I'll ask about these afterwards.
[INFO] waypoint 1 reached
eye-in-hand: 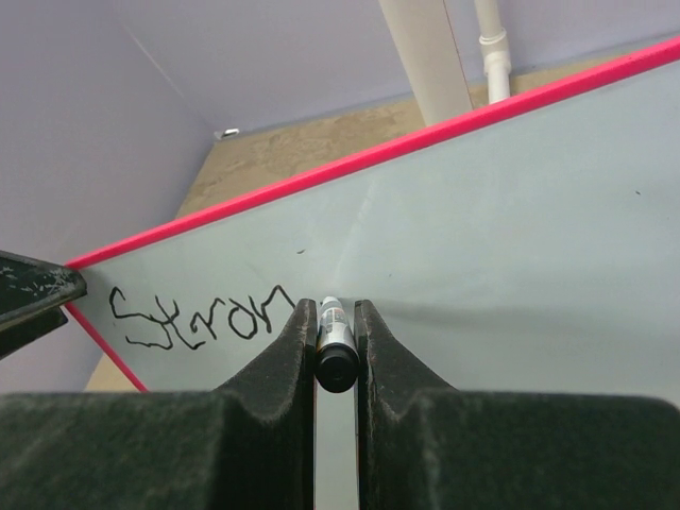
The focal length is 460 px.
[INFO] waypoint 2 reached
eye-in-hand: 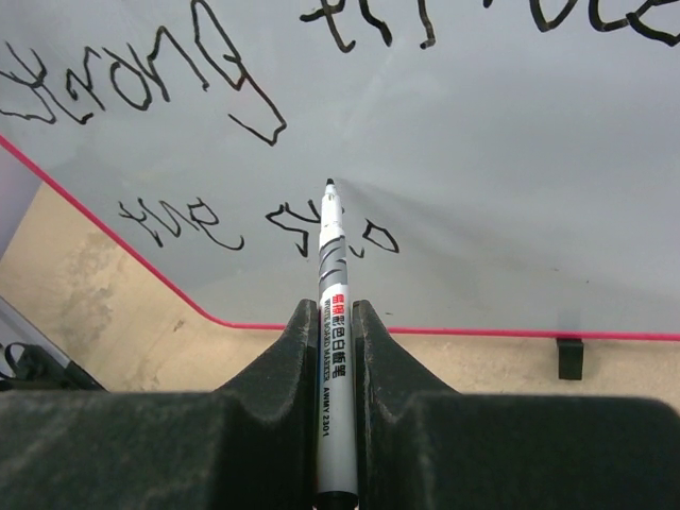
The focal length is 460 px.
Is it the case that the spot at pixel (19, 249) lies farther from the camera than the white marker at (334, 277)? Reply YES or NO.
YES

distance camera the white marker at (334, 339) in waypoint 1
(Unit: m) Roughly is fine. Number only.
0.12

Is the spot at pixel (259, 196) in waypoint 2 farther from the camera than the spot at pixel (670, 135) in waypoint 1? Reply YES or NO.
YES

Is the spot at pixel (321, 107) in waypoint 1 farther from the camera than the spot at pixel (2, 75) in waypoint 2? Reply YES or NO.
YES

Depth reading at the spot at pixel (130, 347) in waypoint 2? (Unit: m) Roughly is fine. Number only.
0.45

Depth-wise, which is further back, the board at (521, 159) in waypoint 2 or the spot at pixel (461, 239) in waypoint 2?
spot at pixel (461, 239) in waypoint 2

